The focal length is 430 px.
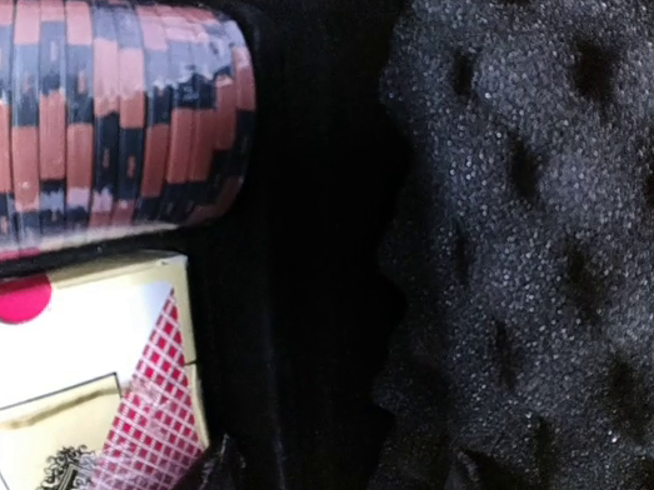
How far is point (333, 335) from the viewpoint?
0.09m

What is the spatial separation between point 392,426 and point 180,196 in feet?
0.25

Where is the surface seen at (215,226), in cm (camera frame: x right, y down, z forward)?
(-2.0, -0.3, 7.5)

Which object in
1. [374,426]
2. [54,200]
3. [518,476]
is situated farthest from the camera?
[374,426]

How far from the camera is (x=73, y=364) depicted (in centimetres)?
6.3

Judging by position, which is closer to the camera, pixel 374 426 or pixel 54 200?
pixel 54 200

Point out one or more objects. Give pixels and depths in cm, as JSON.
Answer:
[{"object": "foam", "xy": [549, 245], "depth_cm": 5.9}, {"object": "pink card box", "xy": [74, 433], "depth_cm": 6.3}]

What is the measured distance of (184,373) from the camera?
0.260 ft

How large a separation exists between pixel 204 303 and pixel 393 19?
0.07 metres

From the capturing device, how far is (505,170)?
63mm

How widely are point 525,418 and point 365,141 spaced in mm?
59

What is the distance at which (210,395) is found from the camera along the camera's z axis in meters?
0.09

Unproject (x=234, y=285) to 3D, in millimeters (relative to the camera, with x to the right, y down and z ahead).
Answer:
(-17, 8, 77)

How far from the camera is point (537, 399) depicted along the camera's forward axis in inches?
2.53

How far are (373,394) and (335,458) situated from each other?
0.063 feet

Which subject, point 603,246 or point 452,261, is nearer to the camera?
point 603,246

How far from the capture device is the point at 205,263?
7.8cm

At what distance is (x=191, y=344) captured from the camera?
8.0cm
